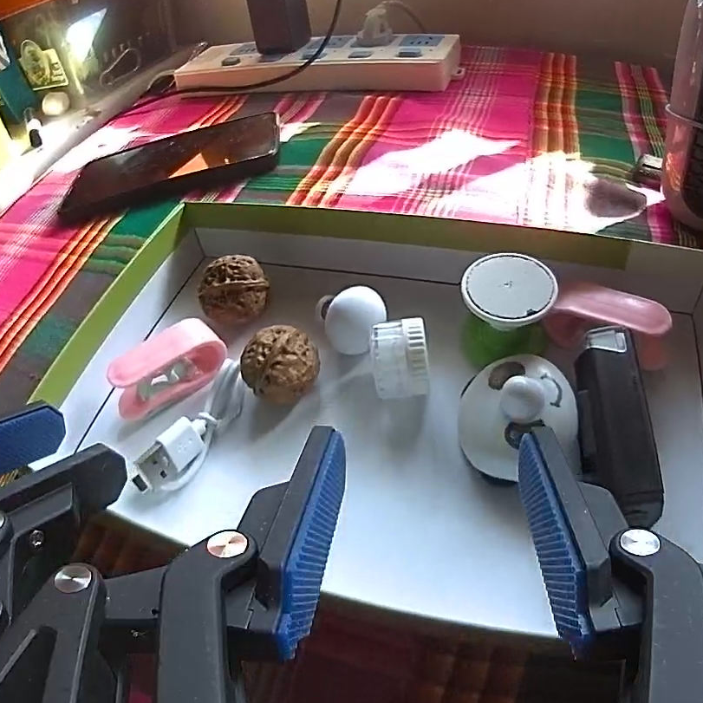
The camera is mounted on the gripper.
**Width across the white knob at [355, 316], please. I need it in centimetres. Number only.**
2.4

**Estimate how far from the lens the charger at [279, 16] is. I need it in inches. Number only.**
15.2

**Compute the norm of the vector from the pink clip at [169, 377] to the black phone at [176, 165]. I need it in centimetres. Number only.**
18.6

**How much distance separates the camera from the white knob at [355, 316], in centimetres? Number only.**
19.2

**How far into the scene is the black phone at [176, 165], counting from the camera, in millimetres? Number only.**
311

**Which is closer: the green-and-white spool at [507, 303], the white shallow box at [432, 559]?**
white shallow box

